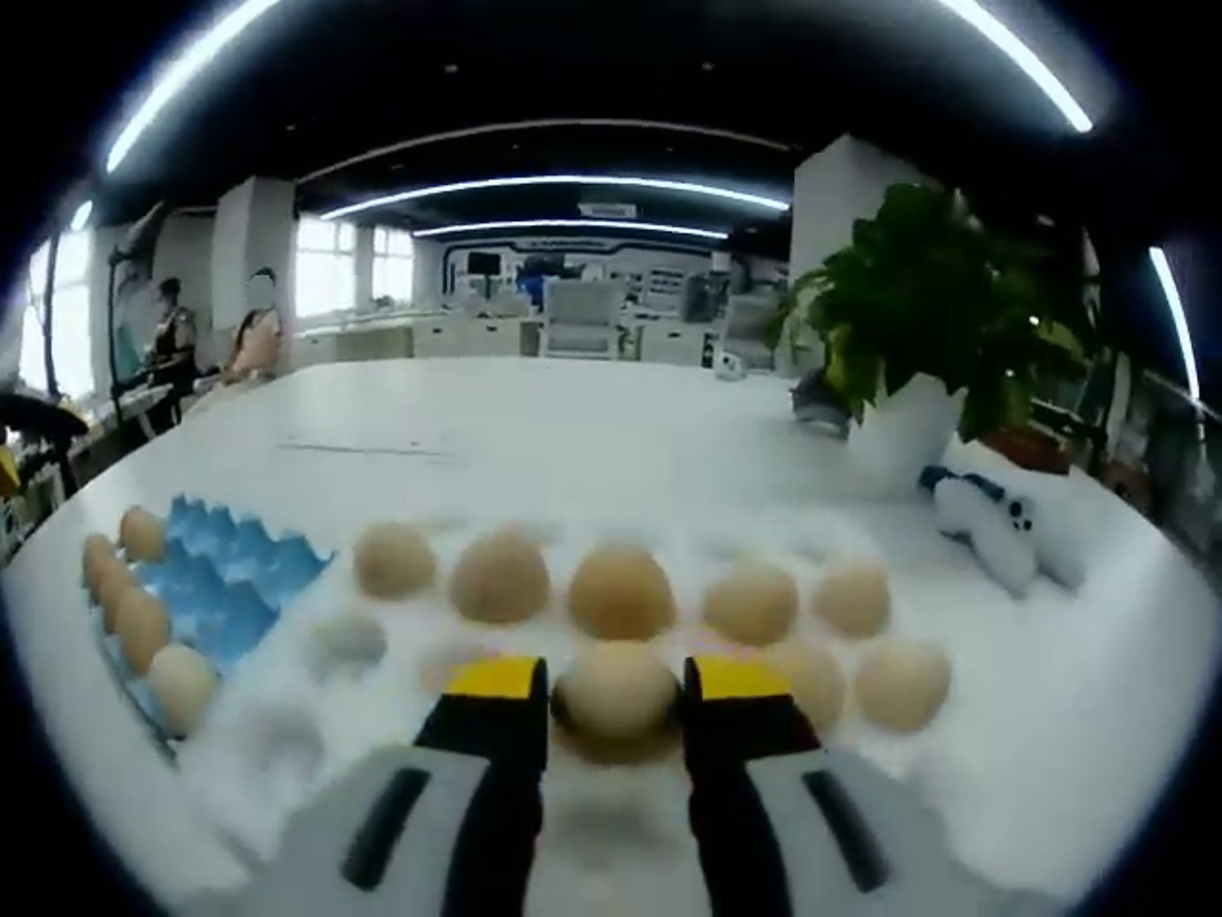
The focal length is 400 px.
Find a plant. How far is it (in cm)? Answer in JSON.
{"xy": [930, 295], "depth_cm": 23.3}
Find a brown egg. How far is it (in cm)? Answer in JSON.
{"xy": [499, 583], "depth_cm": 14.3}
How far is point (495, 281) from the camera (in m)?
4.940
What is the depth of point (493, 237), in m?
5.167
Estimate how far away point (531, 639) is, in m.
0.133
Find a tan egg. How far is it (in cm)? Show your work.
Location: (621, 600)
Opposite edges: (569, 592), (671, 592)
Span in pixels = 671 - 569 = 102 px
Real span ≈ 3.8 cm
Distance from the camera = focal length × real span / span in pixels = 400 × 3.8 / 102 = 14.9 cm
